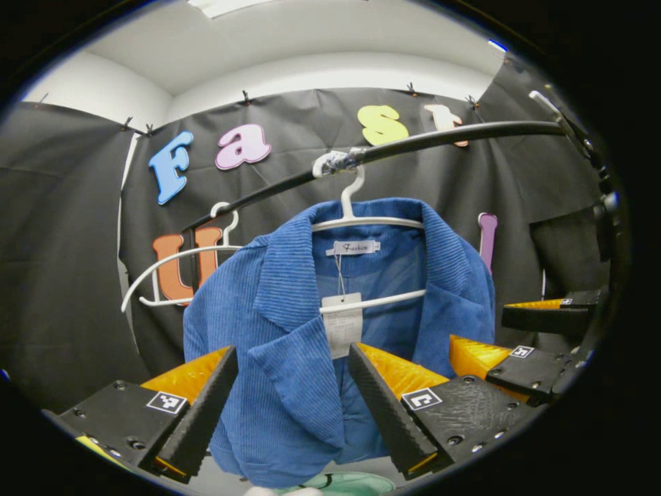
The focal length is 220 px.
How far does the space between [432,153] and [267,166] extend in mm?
595

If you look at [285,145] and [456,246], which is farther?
[285,145]

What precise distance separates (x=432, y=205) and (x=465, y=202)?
0.427 feet

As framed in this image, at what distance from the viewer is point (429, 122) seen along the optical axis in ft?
2.219

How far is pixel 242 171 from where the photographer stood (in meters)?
0.667

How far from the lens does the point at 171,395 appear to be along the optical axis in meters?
0.056

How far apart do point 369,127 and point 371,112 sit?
10.0cm

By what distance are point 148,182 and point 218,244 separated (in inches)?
18.45

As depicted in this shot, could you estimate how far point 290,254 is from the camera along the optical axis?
0.549 ft

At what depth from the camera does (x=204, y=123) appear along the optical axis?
66.7 centimetres

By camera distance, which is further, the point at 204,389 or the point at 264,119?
the point at 264,119

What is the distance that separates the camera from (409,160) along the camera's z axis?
2.268ft

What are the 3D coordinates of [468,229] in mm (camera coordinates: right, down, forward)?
(458, -71, 620)

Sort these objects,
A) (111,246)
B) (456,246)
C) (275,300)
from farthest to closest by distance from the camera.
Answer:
(111,246) > (456,246) > (275,300)

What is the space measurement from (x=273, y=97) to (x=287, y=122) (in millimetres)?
197

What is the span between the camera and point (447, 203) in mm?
648

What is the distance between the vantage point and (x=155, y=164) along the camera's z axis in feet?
2.060

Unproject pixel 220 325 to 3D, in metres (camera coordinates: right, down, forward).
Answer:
(-0.089, 0.074, 0.156)

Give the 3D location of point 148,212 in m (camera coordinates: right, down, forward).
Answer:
(-0.681, -0.163, 0.615)

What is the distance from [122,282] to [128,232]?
0.228 metres

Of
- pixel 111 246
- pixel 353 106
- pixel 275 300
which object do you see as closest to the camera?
pixel 275 300

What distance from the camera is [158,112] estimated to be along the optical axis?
101.4cm

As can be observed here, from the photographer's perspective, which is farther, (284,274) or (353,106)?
(353,106)
